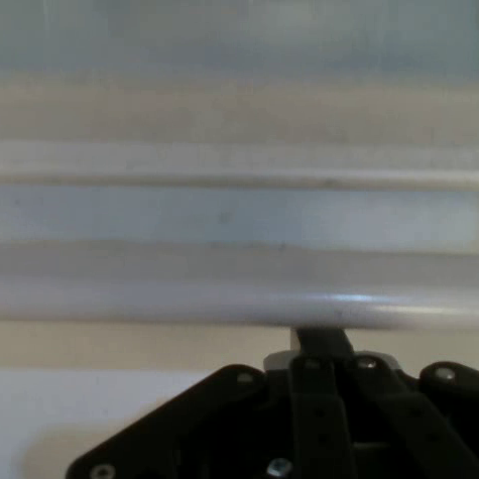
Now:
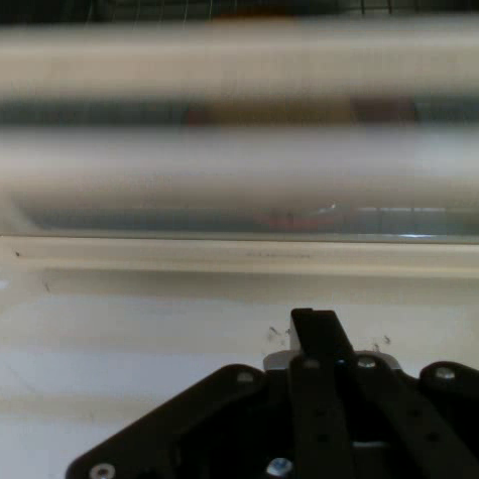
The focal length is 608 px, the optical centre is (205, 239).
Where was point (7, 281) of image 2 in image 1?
out of view
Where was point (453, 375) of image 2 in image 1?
on the gripper
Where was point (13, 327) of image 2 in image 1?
out of view
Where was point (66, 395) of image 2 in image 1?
out of view
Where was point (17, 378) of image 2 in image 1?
out of view
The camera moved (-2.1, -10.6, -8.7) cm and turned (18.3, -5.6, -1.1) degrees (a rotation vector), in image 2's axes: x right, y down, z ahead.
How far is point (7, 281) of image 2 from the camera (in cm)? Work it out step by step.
In image 1: out of view, so can't triangulate
Estimated depth ≈ 51.1 cm
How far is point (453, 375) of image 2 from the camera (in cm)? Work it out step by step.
In image 1: it moves with the camera, so can't triangulate
Estimated depth ≈ 13.3 cm
